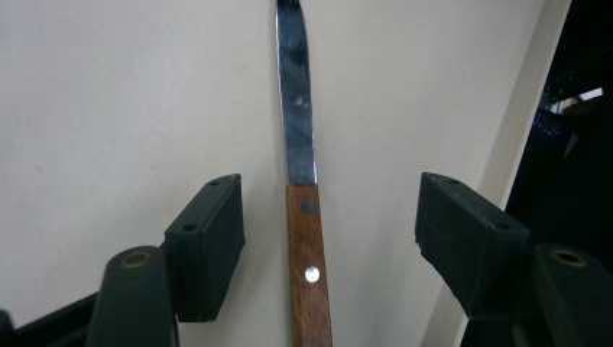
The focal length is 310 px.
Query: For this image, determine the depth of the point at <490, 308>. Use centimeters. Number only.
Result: 7.2
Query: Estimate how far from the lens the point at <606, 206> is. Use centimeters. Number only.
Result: 17.3
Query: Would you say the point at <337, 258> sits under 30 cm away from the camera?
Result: yes
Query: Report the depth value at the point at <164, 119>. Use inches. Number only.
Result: 5.3
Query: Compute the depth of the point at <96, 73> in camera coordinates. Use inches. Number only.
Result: 5.1
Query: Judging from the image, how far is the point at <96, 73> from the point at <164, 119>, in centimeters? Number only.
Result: 3.3
